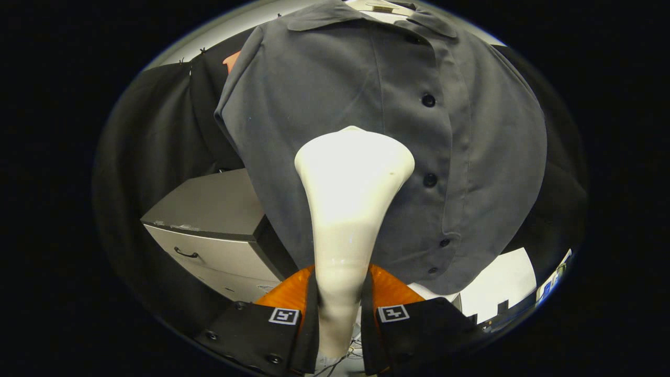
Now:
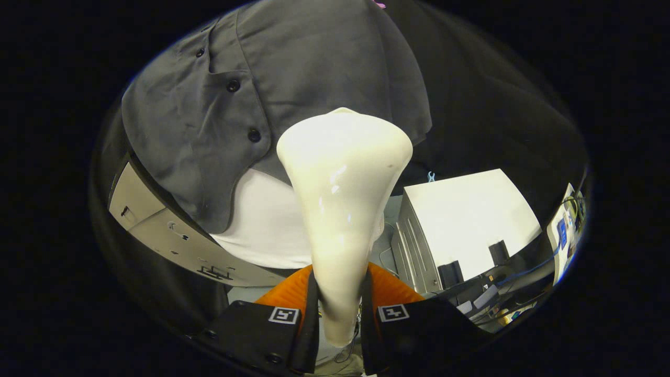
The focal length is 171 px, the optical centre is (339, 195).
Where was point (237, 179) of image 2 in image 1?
hidden
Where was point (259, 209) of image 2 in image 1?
hidden
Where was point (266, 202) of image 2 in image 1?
hidden
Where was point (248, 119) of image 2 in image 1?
[442, 264]
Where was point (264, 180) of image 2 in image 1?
[417, 287]
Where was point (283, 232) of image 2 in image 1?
hidden
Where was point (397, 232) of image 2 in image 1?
hidden
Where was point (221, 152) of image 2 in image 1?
[407, 274]
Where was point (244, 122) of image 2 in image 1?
[438, 264]
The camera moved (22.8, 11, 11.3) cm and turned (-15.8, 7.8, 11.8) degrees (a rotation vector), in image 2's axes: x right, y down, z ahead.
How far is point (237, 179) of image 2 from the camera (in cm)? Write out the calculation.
Match in image 1: hidden, so can't triangulate
Estimated depth ≈ 18.7 cm
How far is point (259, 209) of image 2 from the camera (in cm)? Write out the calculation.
Match in image 1: hidden, so can't triangulate
Estimated depth ≈ 22.6 cm
